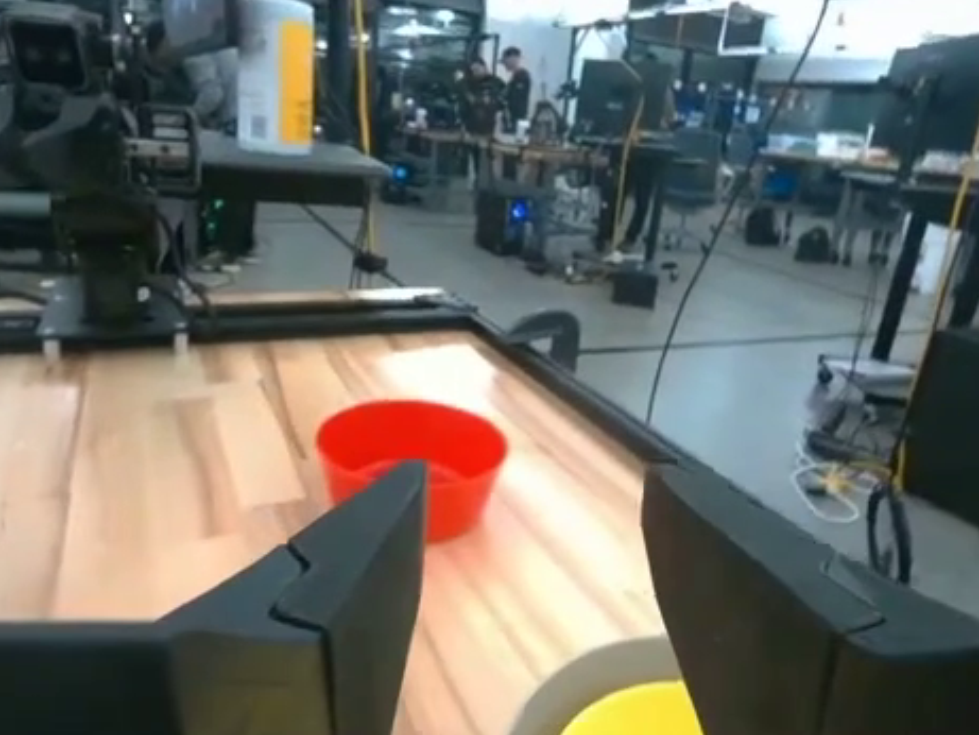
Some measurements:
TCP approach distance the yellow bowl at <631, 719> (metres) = 0.099
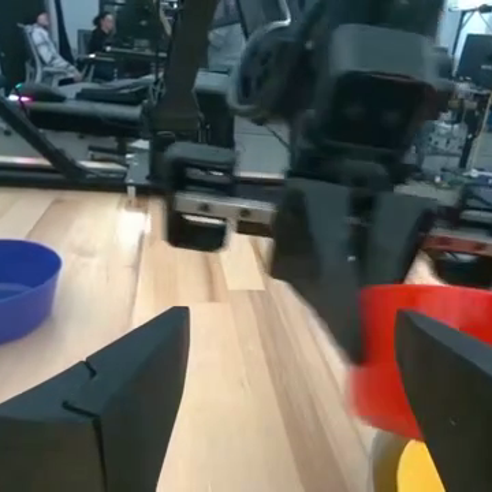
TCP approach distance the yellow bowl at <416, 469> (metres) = 0.095
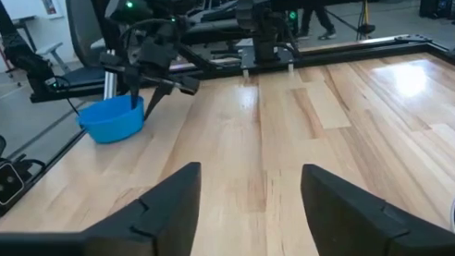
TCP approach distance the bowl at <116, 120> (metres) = 0.374
